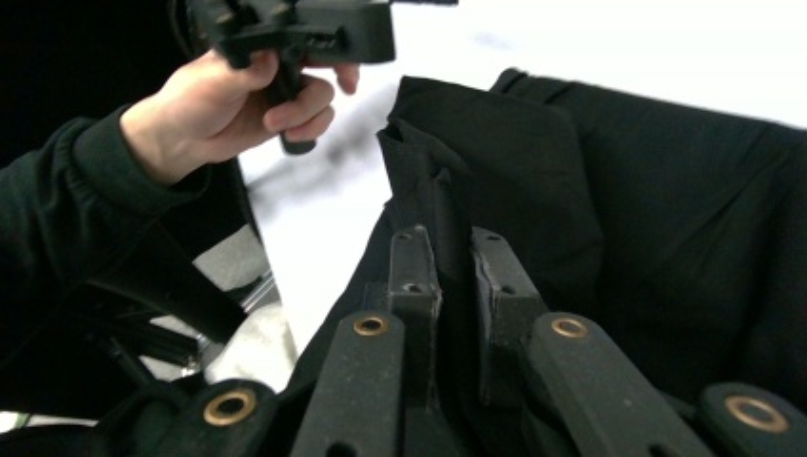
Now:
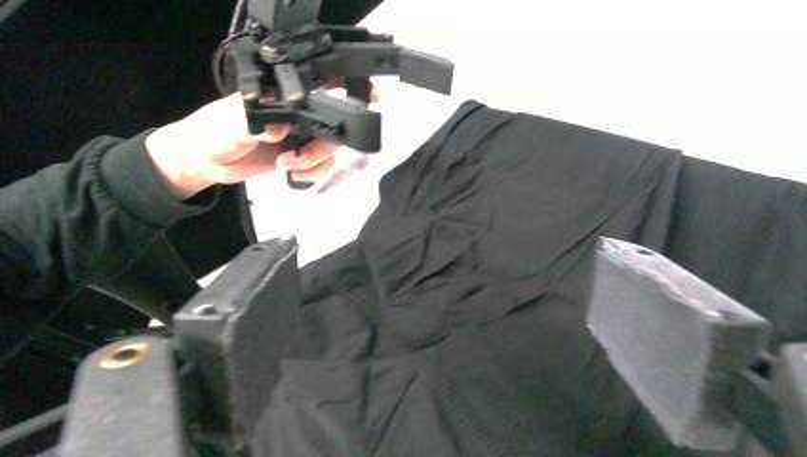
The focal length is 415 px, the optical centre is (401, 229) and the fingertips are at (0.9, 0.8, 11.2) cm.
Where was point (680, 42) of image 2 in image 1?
out of view
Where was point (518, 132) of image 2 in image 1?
[580, 102]
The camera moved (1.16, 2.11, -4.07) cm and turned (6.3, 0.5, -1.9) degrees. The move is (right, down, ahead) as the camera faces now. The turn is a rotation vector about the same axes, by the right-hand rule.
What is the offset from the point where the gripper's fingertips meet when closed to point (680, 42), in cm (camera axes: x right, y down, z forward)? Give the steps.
In image 1: out of view, so can't triangulate
Estimated depth ≈ 21.8 cm
Right of the camera ≈ 14.8 cm
Down from the camera ≈ -10.0 cm
Offset = (right, down, depth) - fingertips = (14.8, -10.0, 21.8) - (0.9, 0.8, 11.2) = (13.9, -10.8, 10.6) cm
Between the fingers? no
